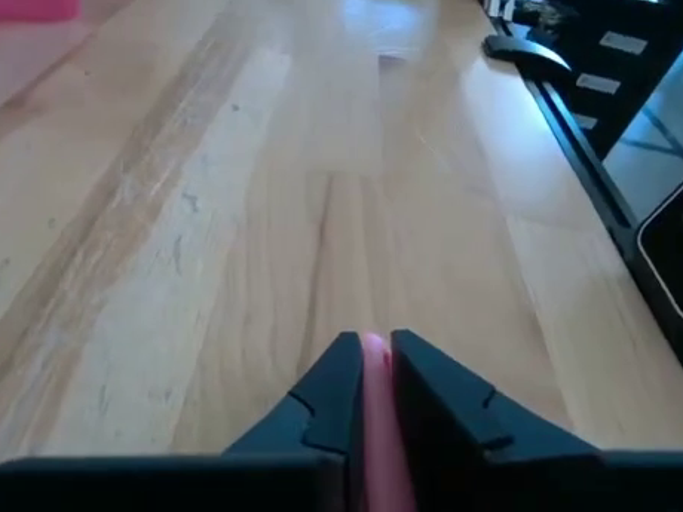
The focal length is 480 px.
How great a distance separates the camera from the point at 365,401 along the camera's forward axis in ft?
0.303

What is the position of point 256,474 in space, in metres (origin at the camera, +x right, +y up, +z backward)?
(-0.006, -0.016, -0.035)

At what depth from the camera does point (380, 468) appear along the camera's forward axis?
8.3 cm

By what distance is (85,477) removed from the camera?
0.034 m

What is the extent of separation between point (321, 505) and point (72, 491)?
1.9cm

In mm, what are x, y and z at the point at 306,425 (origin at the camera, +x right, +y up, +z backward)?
(-5, -23, -65)

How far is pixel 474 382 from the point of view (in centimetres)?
7.8

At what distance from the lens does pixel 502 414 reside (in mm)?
68

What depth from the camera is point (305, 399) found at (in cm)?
7.2

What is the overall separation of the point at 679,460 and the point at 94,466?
0.043 meters

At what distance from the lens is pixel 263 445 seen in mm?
60

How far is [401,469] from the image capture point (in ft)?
0.274

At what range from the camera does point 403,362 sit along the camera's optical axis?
92 millimetres

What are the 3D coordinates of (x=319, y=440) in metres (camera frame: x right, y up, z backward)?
(-0.003, -0.024, -0.061)

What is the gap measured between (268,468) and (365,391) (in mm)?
61
